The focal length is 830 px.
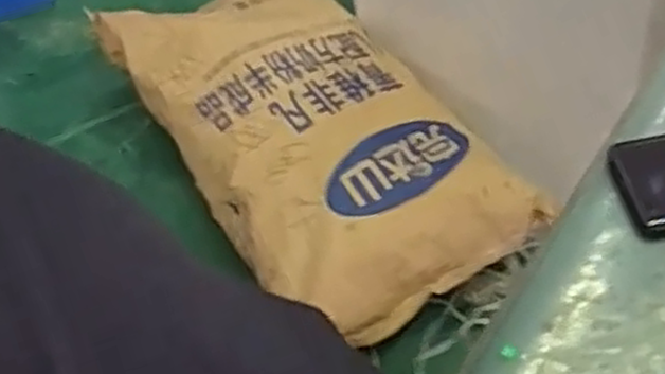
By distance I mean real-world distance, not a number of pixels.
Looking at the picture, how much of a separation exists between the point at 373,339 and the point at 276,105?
40.4 centimetres

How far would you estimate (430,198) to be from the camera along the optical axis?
1.24 metres

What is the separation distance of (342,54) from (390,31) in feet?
0.55

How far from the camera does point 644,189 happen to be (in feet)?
1.90

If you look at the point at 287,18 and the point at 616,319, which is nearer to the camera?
the point at 616,319

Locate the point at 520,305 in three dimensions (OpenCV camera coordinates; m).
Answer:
(0.121, 0.076, 0.538)

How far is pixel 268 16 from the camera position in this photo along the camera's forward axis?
1500 mm

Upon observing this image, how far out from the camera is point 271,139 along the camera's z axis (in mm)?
1321

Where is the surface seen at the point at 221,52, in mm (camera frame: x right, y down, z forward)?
(-194, -236, 1437)

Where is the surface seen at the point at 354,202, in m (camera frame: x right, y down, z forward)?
(0.032, 0.023, 1.236)

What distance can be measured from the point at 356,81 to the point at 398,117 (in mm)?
108

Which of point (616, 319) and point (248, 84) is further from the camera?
point (248, 84)

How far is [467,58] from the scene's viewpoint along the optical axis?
1.52 metres

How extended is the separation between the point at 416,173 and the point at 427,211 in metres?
0.06

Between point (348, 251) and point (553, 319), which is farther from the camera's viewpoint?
point (348, 251)

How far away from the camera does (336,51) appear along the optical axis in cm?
143.2

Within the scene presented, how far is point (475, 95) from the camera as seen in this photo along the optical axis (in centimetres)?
155.0

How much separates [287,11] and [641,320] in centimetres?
110.2

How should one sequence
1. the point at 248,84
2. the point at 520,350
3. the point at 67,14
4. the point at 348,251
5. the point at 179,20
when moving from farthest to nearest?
the point at 67,14, the point at 179,20, the point at 248,84, the point at 348,251, the point at 520,350

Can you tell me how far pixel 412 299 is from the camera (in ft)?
4.16

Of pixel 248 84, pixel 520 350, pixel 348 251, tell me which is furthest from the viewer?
pixel 248 84

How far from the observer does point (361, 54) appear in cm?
144.7

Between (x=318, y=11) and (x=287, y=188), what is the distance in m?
0.42
